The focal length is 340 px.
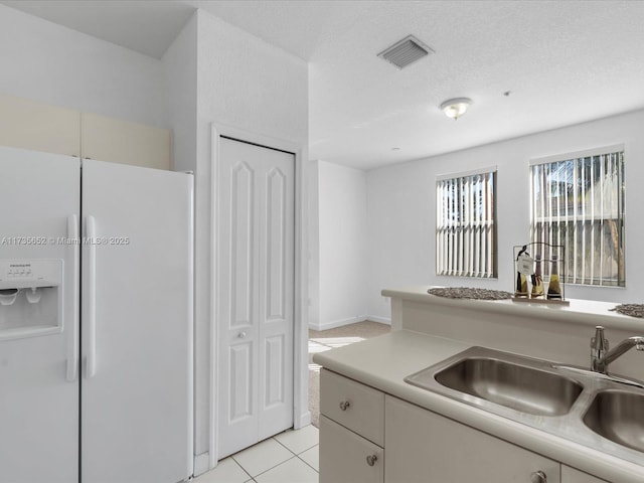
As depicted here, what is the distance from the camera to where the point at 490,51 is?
2.49 metres

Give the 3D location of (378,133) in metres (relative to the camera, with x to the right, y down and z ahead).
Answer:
(0.70, -1.33, 4.24)

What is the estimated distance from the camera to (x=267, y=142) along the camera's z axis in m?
2.33

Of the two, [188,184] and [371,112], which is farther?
[371,112]

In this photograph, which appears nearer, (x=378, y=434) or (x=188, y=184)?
(x=378, y=434)

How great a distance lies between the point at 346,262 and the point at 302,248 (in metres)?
3.50

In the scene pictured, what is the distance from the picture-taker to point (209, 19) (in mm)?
2088

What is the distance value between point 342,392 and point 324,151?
13.7 feet

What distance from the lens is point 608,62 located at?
2.62 meters

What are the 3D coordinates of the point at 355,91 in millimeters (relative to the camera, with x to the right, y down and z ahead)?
(306, -1365, 3123)

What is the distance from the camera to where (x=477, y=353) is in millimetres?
1428

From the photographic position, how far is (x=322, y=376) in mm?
1407

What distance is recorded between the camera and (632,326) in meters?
1.14

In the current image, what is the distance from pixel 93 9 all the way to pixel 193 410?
2413 mm

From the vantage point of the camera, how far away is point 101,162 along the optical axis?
1.56 meters

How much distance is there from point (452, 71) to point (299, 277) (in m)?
2.05

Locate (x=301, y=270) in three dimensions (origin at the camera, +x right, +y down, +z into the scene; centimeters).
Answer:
(-15, 21, 250)

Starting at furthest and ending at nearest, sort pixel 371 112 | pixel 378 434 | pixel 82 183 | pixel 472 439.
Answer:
1. pixel 371 112
2. pixel 82 183
3. pixel 378 434
4. pixel 472 439

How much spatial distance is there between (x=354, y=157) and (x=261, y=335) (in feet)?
12.2

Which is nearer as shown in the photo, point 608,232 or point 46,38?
point 46,38

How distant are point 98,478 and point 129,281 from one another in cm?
88

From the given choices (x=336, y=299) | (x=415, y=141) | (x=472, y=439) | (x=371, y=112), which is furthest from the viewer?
(x=336, y=299)

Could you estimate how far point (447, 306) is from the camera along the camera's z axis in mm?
1625
